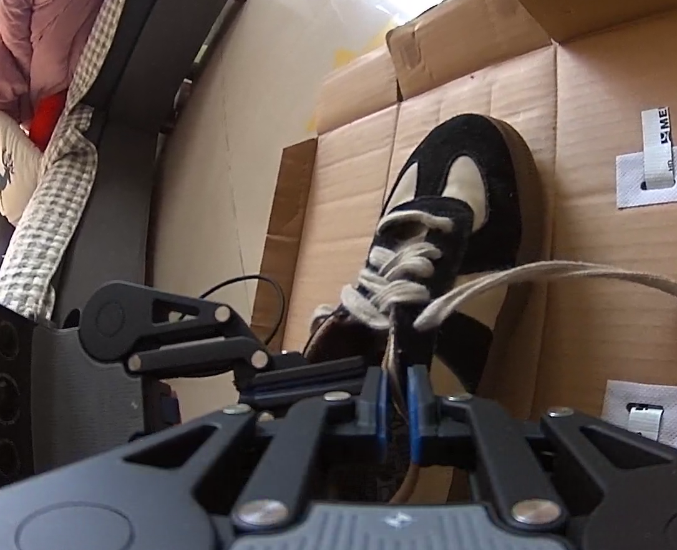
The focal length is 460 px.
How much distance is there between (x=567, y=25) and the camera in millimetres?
224

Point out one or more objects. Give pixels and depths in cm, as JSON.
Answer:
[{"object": "shoe", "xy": [451, 215], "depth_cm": 21.5}]

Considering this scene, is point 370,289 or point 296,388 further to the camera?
point 370,289

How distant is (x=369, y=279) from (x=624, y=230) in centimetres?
12.8

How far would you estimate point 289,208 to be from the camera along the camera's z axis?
464 millimetres

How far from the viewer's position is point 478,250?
21.0 cm

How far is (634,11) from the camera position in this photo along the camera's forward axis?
0.623 feet

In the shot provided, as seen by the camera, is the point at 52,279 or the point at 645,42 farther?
the point at 52,279

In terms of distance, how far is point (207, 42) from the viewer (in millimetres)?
1298

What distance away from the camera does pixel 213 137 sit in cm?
89.4

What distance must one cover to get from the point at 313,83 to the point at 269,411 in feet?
1.547

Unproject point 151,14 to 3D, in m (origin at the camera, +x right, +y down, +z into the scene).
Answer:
(-0.548, -0.712, 1.074)

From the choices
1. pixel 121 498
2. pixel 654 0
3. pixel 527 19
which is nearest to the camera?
pixel 121 498

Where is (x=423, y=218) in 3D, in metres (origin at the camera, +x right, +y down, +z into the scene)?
(0.040, -0.027, 0.218)

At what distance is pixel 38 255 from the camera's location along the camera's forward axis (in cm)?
80.6

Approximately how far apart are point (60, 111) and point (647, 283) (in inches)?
62.68

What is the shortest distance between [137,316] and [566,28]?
0.286 m

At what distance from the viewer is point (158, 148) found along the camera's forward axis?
1.426 meters
